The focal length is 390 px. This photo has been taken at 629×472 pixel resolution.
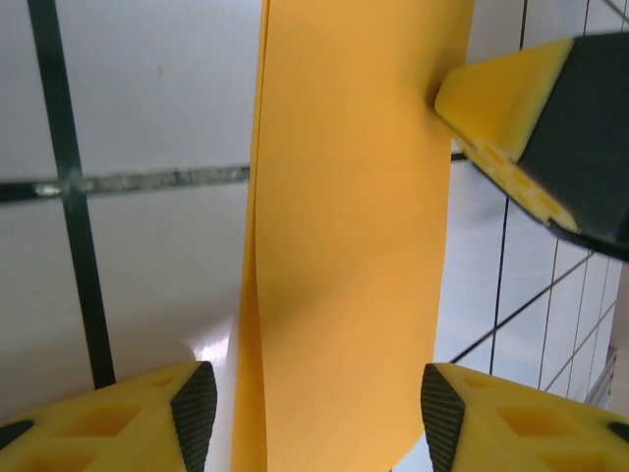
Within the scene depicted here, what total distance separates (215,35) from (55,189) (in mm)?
46

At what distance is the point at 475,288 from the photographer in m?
0.197

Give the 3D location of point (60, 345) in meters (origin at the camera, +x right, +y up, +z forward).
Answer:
(-0.048, -0.020, 0.073)

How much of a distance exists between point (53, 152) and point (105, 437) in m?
0.049

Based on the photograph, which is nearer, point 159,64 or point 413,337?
point 159,64

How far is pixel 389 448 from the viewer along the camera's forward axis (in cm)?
16.2

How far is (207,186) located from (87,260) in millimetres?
29

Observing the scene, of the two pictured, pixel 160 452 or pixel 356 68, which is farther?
pixel 356 68

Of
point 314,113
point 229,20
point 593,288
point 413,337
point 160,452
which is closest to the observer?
point 160,452

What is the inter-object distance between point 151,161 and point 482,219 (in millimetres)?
160

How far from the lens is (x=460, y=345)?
0.196 m

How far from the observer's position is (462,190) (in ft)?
0.561

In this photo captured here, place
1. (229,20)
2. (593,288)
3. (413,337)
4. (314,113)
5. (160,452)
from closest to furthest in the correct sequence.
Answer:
1. (160,452)
2. (229,20)
3. (314,113)
4. (413,337)
5. (593,288)

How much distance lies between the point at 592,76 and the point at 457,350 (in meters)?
0.134

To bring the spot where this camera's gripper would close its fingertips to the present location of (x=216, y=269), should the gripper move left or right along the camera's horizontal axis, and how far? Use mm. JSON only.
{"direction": "left", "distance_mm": 25}

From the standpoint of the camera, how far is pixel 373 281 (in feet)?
0.450

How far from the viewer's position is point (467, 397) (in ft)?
0.236

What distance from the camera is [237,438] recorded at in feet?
0.349

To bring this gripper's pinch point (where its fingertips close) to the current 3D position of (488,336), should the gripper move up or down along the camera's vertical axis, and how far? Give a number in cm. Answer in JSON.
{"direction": "down", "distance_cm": 2.2}

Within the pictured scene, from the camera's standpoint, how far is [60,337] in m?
0.073

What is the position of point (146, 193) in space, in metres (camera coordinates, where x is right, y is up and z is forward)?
(-0.034, 0.009, 0.080)

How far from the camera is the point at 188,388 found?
0.258ft

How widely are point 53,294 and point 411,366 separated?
13.6 cm

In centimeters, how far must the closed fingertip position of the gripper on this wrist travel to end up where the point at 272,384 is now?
2.4

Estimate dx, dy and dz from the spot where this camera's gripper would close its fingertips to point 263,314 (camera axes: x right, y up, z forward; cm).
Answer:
(-1.5, 1.4, 1.2)

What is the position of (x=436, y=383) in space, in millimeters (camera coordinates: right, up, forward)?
(27, -31, 84)
